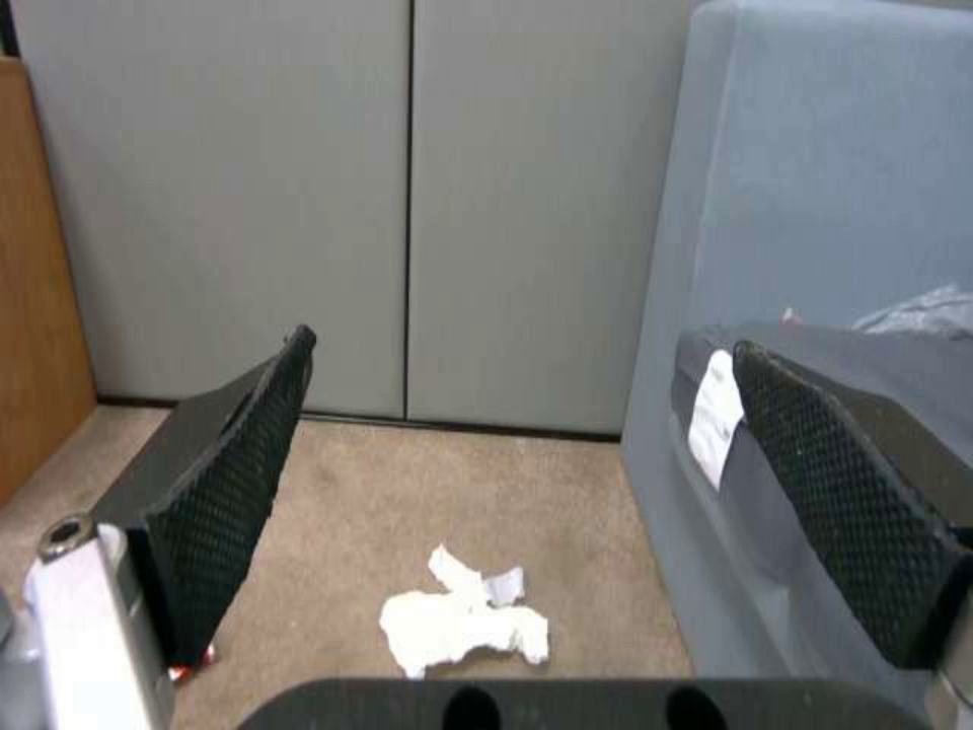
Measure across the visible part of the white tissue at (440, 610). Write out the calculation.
Physical size ≈ 16.6 cm
Edge pixels: (381, 618), (513, 601)
Size in the image = sqrt((513 - 381)^2 + (618 - 601)^2) = 133 px
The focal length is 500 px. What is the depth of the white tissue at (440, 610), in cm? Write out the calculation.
Depth = focal length * physical size / size in the image = 500 * 16.6 / 133 = 62.4 cm
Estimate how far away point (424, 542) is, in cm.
71.0
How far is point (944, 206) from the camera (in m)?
0.61
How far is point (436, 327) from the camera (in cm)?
86.3
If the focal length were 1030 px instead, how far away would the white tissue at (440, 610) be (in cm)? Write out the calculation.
Depth = focal length * physical size / size in the image = 1030 * 16.6 / 133 = 128.6 cm
